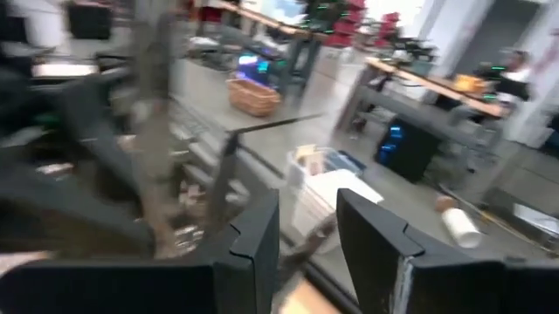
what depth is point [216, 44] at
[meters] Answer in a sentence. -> From the lens, point [216, 44] is about 3.85 meters away.
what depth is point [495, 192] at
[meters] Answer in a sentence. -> From the lens, point [495, 192] is about 2.59 meters away.
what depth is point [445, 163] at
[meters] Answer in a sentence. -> From the lens, point [445, 163] is about 2.73 meters away.
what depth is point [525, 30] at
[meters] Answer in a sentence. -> From the lens, point [525, 30] is about 3.03 meters away.
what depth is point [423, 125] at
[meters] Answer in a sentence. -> From the lens, point [423, 125] is about 2.45 meters away.
